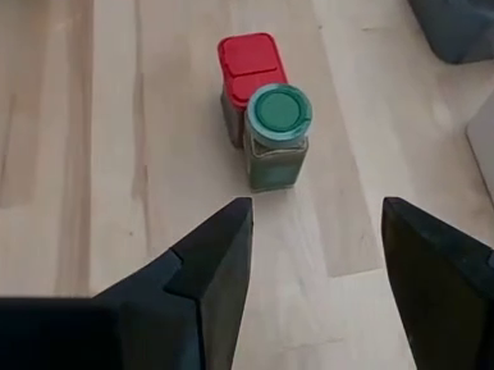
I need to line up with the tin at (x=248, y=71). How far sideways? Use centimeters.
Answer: I need to move sideways to line up with the tin at (x=248, y=71), and the move is 3.3cm left.
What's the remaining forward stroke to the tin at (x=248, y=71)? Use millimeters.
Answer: Projected onto the approach axis, the distance from the fingertips to the tin at (x=248, y=71) comes to 223mm.
